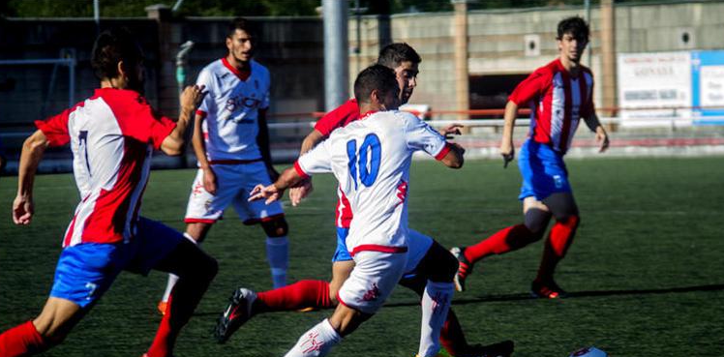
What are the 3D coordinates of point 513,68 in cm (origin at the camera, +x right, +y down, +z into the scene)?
(460, -335, 6844)

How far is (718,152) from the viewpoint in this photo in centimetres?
4834

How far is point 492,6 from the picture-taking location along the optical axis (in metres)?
67.6

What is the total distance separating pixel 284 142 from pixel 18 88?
8.85 meters

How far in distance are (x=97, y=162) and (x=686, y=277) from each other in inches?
348

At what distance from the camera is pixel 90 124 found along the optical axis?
31.2 ft

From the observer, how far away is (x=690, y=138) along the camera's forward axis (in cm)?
5084

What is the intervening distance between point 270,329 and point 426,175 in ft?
85.5

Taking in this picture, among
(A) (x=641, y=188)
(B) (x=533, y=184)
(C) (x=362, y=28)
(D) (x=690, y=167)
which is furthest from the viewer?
(C) (x=362, y=28)

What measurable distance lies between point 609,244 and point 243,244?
3543mm

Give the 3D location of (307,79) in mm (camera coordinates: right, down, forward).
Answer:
(-1883, -3400, 77566)

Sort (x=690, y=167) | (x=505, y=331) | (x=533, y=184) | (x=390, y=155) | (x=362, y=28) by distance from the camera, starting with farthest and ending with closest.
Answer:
(x=362, y=28) → (x=690, y=167) → (x=533, y=184) → (x=505, y=331) → (x=390, y=155)

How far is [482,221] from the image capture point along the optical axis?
1001 inches

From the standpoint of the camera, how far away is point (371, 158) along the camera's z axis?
9.58 m

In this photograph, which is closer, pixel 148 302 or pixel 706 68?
pixel 148 302

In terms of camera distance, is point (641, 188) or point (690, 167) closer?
point (641, 188)

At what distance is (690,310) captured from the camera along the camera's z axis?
48.5 ft

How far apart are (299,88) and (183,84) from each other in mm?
14149

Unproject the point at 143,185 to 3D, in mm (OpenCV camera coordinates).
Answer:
(-949, 29, 9790)

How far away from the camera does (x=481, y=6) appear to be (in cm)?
6775

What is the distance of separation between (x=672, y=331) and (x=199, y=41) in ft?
185

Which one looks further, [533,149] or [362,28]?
[362,28]

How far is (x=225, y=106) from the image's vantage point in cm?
1545
